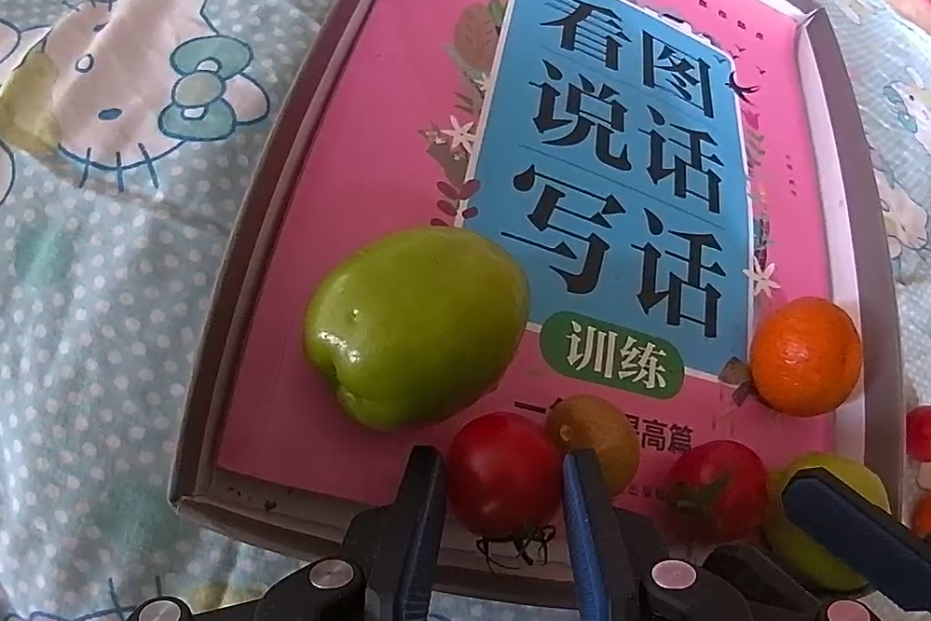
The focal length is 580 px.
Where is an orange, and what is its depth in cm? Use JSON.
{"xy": [805, 353], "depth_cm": 16.6}
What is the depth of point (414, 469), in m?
0.109
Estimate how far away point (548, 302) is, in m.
0.169
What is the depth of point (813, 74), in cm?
26.0
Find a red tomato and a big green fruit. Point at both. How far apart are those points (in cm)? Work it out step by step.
Red tomato: at (498, 495), depth ≈ 12.0 cm
Big green fruit: at (419, 321), depth ≈ 11.4 cm
Gap across the image ≈ 4.1 cm
Depth gap = 12.0 - 11.4 = 0.6 cm
Distance = √(gap across the image² + depth gap²) = √(4.1² + 0.6²) = 4.1 cm
